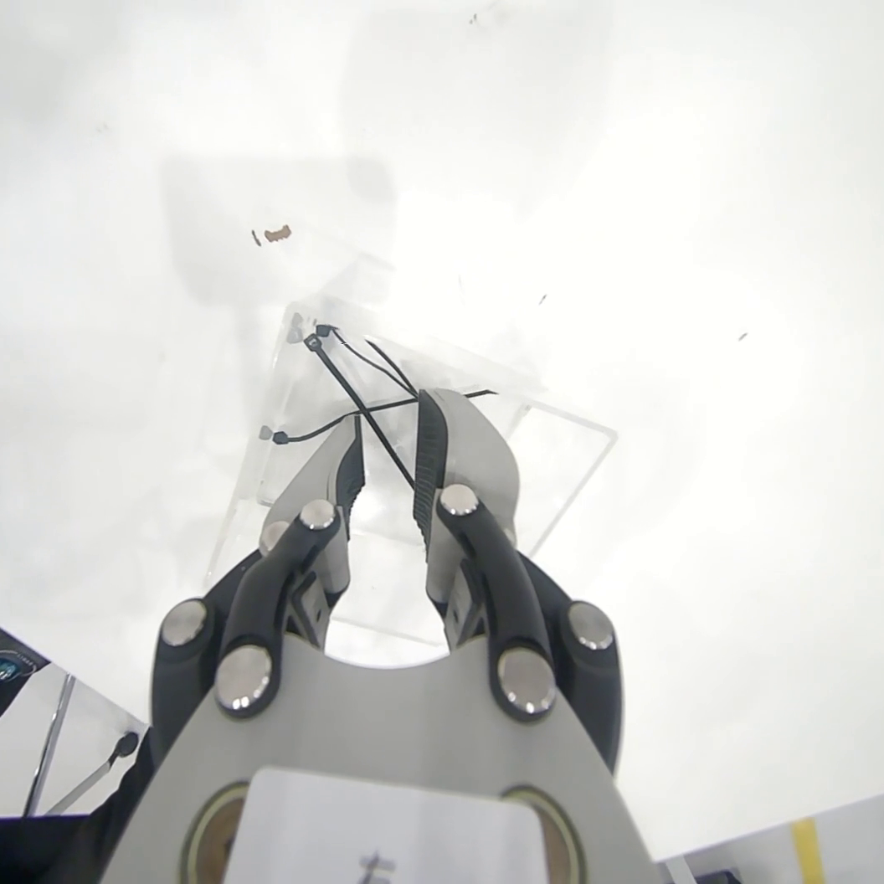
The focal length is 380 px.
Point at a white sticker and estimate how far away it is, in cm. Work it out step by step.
Position in the image: (391, 829)
Endpoints: (238, 826), (542, 826)
Size in the image = 542 - 238 = 304 px
Real size ~ 3.5 cm
Distance = focal length * real size / size in the image = 380 * 3.5 / 304 = 4.4 cm
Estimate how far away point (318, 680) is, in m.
0.057
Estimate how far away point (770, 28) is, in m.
0.104
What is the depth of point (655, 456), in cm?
15.7
